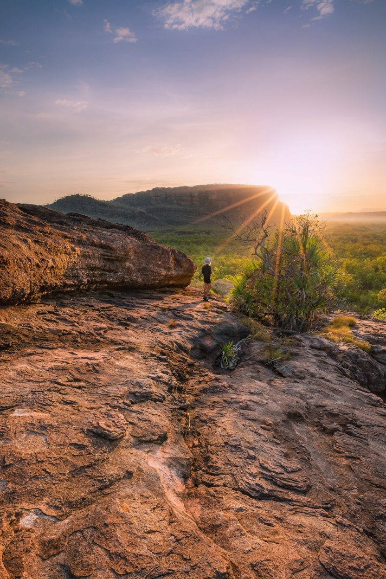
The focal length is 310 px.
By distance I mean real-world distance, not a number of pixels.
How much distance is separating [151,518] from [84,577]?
632 mm

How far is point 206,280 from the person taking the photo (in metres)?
10.9

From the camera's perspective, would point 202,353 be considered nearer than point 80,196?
Yes

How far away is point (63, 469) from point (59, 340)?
8.79 feet

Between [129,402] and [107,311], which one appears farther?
[107,311]

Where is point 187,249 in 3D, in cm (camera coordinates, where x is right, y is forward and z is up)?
(-77, 4134, 531)

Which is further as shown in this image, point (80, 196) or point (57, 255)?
point (80, 196)

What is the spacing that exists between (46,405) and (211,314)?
19.7 feet

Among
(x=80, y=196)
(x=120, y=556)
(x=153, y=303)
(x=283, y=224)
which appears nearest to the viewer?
(x=120, y=556)

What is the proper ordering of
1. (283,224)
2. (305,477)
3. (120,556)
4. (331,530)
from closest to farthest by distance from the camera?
(120,556), (331,530), (305,477), (283,224)

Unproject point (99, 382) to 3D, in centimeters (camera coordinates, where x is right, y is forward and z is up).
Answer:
(-131, 436, -130)

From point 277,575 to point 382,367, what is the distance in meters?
7.56

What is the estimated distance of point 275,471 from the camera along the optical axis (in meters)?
3.60

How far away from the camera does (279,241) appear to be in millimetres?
11266

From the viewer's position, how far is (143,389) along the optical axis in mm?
4500

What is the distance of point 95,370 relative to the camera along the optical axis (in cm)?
462

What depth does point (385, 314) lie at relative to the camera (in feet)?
52.1

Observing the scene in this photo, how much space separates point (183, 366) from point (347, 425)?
3002 mm

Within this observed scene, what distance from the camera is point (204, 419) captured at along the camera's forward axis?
465 cm

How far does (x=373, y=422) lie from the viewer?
501cm

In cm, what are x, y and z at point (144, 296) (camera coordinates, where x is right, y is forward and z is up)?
(-136, 888, -20)

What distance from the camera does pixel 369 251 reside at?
37906 millimetres

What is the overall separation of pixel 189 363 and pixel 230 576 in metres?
4.33
